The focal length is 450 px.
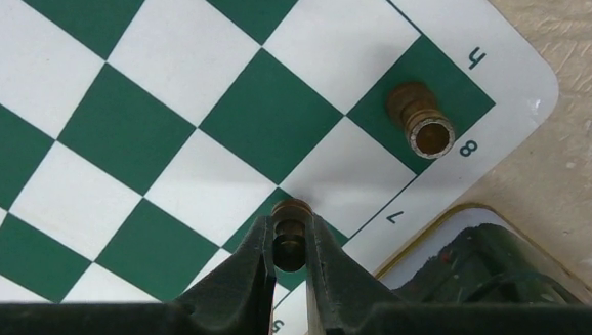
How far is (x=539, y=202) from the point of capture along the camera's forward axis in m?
0.175

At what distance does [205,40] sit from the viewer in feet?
0.478

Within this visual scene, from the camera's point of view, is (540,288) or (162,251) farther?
(162,251)

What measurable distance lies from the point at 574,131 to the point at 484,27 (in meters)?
0.054

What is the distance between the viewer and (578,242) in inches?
7.20

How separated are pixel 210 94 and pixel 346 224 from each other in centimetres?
7.2

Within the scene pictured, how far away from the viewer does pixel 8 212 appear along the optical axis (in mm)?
173

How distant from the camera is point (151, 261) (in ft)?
0.602

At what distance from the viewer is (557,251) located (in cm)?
18.5

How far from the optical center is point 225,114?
0.514ft

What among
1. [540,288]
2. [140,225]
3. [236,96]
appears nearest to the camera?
[540,288]

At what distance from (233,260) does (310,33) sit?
0.263 feet

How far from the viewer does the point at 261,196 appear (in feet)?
0.560

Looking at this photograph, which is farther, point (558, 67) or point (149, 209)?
point (149, 209)

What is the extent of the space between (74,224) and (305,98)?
0.105m

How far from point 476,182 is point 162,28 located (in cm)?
12.6

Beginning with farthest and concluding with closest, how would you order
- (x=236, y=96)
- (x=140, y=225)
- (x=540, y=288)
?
1. (x=140, y=225)
2. (x=236, y=96)
3. (x=540, y=288)

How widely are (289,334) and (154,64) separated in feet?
0.423

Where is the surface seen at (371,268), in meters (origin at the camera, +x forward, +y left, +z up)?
(0.185, -0.031, -0.043)

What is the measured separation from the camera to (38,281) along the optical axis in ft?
0.618

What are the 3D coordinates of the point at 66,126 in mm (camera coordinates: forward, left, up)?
(158, 82, 15)

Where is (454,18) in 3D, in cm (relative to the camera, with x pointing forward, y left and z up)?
(14.4, -5.1, 4.8)
